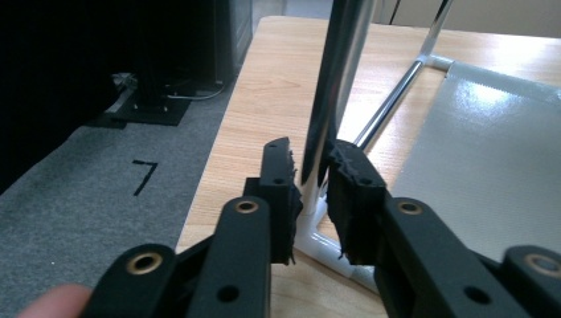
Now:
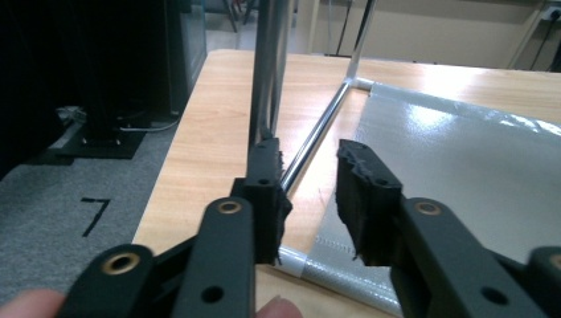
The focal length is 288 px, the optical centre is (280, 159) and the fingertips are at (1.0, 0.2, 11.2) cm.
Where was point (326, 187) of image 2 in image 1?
[385, 167]
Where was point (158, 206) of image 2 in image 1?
[213, 174]
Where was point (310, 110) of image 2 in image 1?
[374, 84]
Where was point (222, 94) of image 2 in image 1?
[275, 63]
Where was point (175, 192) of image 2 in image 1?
[230, 162]
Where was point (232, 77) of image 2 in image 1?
[285, 45]
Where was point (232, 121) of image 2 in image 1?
[285, 91]
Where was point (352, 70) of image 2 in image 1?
[428, 46]
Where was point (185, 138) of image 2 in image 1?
[239, 107]
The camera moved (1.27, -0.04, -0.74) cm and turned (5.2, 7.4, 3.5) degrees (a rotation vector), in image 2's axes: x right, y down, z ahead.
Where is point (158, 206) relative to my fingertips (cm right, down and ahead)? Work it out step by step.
Same point in image 1: (213, 174)
Lens distortion: small, but the point shifts too little to triangulate reliably
Depth ≈ 17.0 cm
Right of the camera = (x - centre x) × depth / focal length = (158 - 280) × 17.0 / 288 = -7.2 cm
Down from the camera = (y - centre y) × depth / focal length = (206 - 159) × 17.0 / 288 = 2.8 cm
From the fingertips = (right, down, depth) - fingertips = (-7.2, 2.8, 17.0) - (1.0, 0.2, 11.2) = (-8.2, 2.6, 5.8) cm
Would the fingertips close on that exact spot? no
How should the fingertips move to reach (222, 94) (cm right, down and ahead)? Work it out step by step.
Same point in image 1: (275, 63)
Lens distortion: small
With the camera's turn undone = (275, 63) rotated by (-5.2, -7.4, -3.5) degrees = (233, 92)
Disparity in x = 233 - 222 = 11 px
Pixels from centre = 233 - 280 = -47 px
Depth = (focal length × move right - pixels from centre × move ahead) / disparity = (288 × 1.27 - (-47) × (-0.74)) / 11 = (365.76 - 34.78) / 11 = 330.98 / 11 = 30.1 cm
Right of the camera = (x - centre x) × depth / focal length = (222 - 280) × 30.1 / 288 = -6.1 cm
Down from the camera = (y - centre y) × depth / focal length = (94 - 159) × 30.1 / 288 = -6.8 cm
From the fingertips = (right, down, depth) - fingertips = (-6.1, -6.8, 30.1) - (1.0, 0.2, 11.2) = (-7.1, -7.0, 18.9) cm
Would the fingertips close on that exact spot? no
